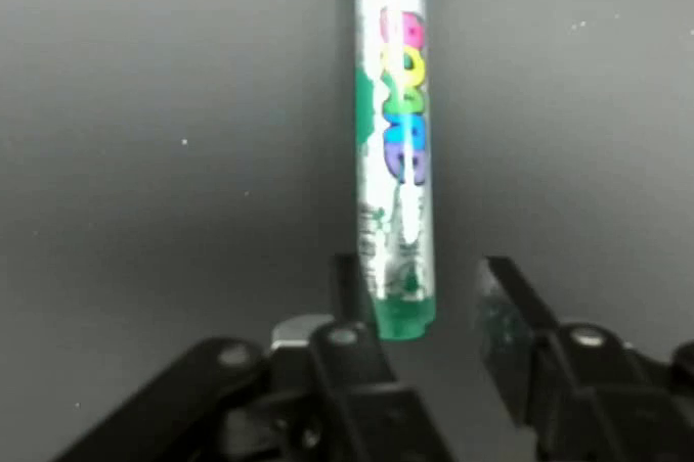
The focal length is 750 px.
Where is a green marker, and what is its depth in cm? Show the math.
Position in the image: (396, 257)
Edges: (356, 94), (426, 92)
Span in pixels = √((426 - 356)² + (94 - 92)²) = 70 px
Real span ≈ 1.6 cm
Depth = focal length · real span / span in pixels = 750 · 1.6 / 70 = 17.1 cm
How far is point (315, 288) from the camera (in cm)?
20.5
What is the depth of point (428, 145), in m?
0.178
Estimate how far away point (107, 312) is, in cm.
20.7
